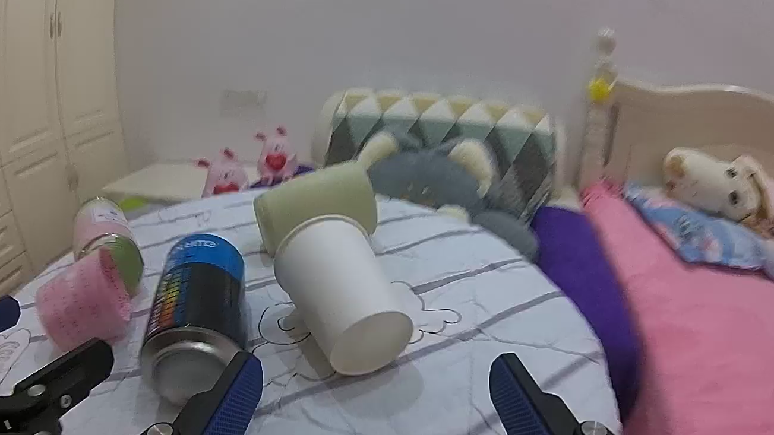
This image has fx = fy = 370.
Operator: Hey, the place where the black can at 197,327 is: how would the white paper cup at 329,270 have to move to get there, in the camera's left/right, up/down and forward/back? [centimetres]
Robot: Left: 6.2 centimeters, then down: 2.8 centimeters, then back: 4.7 centimeters.
Operator: Does the white paper cup span less than 10 centimeters in width? Write 1 for yes and 0 for no.
Robot: 1
